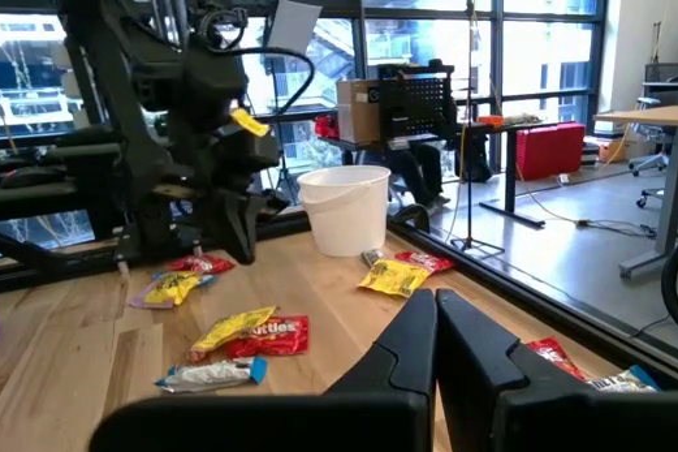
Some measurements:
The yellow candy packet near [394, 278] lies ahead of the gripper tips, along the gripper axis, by 39.2 cm.
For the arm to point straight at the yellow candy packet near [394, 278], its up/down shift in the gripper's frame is 18.6 cm down.
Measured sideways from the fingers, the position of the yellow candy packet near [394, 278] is 1.6 cm left.
